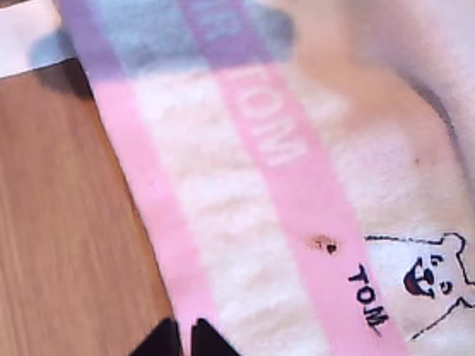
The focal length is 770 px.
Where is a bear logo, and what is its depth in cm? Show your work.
Pixel: (424, 283)
Edges: (412, 238), (442, 322)
Apparent size = √((442 - 412)² + (322 - 238)²) = 89 px
Actual size ≈ 2.8 cm
Distance = focal length · actual size / apparent size = 770 · 2.8 / 89 = 24.2 cm
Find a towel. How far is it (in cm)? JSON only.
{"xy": [397, 74], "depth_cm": 26.7}
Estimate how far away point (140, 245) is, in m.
0.246
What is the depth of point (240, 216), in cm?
25.2
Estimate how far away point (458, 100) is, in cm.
24.7
